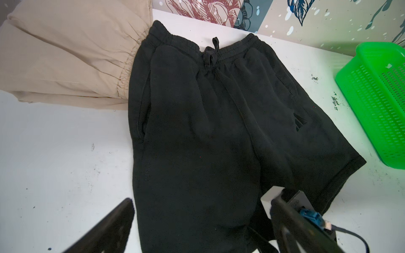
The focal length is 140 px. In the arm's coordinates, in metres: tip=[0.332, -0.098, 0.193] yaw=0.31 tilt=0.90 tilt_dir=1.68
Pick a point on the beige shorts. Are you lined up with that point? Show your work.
Beige shorts: pixel (65, 55)
Spot straight below the gripper: (176, 196)
Error right in the picture ≈ -0.205 m
Error up in the picture ≈ 0.209 m
Picture right, in the arm's axes = (cos(yaw), sin(yaw)) = (cos(0.31), sin(0.31)) = (0.952, 0.305)
Picture up, in the arm's axes = (-sin(yaw), cos(yaw)) = (-0.305, 0.952)
Move = error right · picture right + error up · picture up = -0.205 · (0.952, 0.305) + 0.209 · (-0.305, 0.952) = (-0.259, 0.136) m
Target = tip + move = (0.332, -0.098) + (-0.259, 0.136) = (0.073, 0.038) m
Length of the move = √((-0.259)² + 0.136²) = 0.293 m
Lined up (within 0.02 m)? 0.293 ≥ 0.02, so no
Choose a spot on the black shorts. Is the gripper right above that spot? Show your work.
Black shorts: pixel (208, 120)
Spot straight below the gripper: (176, 196)
Error right in the picture ≈ 0.053 m
Error up in the picture ≈ 0.128 m
Picture right, in the arm's axes = (cos(yaw), sin(yaw)) = (cos(0.31), sin(0.31)) = (0.952, 0.305)
Picture up, in the arm's axes = (-sin(yaw), cos(yaw)) = (-0.305, 0.952)
Move = error right · picture right + error up · picture up = 0.053 · (0.952, 0.305) + 0.128 · (-0.305, 0.952) = (0.011, 0.138) m
Target = tip + move = (0.332, -0.098) + (0.011, 0.138) = (0.343, 0.040) m
Length of the move = √(0.011² + 0.138²) = 0.138 m
Lined up (within 0.02 m)? 0.138 ≥ 0.02, so no
